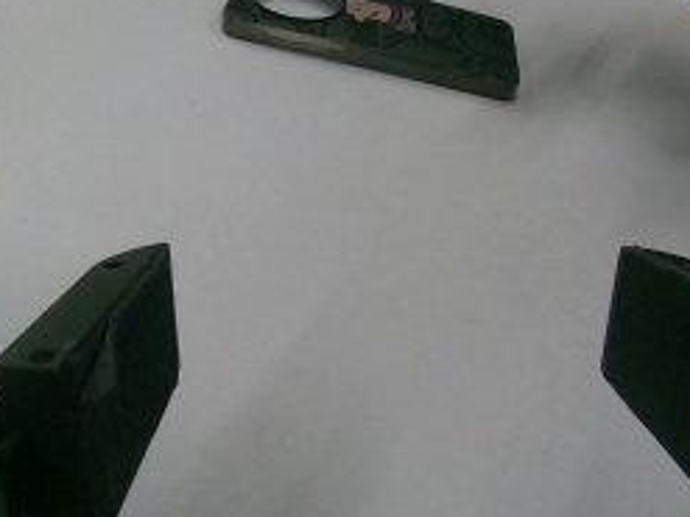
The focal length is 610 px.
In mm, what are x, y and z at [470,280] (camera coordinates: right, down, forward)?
(49, 9, 236)

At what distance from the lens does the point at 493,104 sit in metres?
0.327

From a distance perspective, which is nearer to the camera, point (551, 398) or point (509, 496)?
point (509, 496)

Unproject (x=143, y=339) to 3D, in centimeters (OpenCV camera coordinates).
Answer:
(-2.8, 1.1, 8.4)

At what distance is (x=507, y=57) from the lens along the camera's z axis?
34.5 cm

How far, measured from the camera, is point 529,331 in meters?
0.224

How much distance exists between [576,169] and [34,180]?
9.61 inches

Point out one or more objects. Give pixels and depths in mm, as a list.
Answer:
- case (372, 32): 336 mm

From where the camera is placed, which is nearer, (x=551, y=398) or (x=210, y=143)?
(x=551, y=398)

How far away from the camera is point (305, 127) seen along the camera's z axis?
0.284 m

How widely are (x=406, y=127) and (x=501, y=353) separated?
13.2cm

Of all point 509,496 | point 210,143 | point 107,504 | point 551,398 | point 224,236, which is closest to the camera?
point 107,504

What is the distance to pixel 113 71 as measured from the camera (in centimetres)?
28.6

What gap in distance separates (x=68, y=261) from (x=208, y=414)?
0.077m

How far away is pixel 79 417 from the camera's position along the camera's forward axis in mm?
65

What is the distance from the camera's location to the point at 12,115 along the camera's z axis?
0.825 ft

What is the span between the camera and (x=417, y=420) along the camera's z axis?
0.190m

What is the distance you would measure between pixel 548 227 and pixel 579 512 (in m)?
0.126
